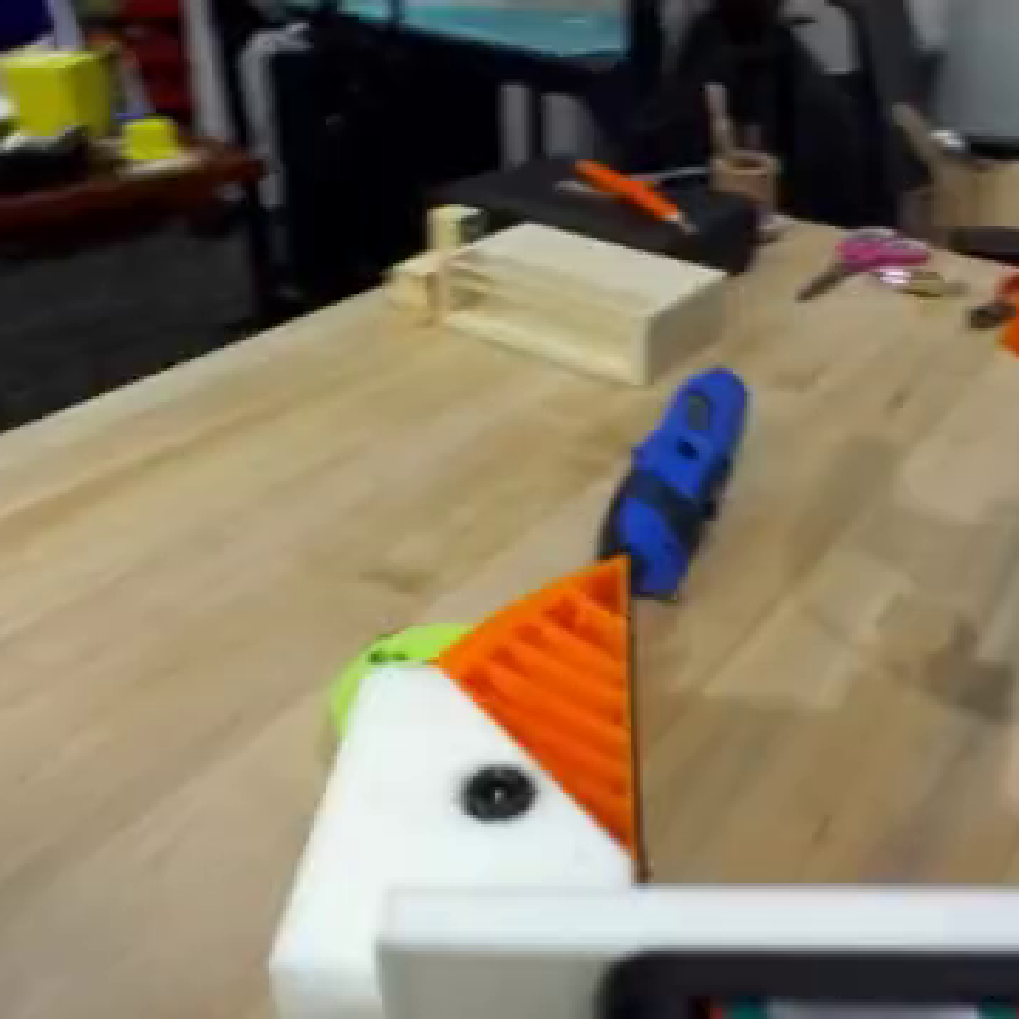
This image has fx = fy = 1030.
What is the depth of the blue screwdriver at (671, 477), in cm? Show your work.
Real span ≈ 5.0 cm
Endpoints: (632, 461), (718, 497)
Span in pixels = sqrt((718 - 632)^2 + (497 - 461)^2) = 93 px
Depth = focal length * real span / span in pixels = 1030 * 5.0 / 93 = 55.4 cm
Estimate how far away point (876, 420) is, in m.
0.678
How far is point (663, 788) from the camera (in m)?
0.407
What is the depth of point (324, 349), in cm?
73.8
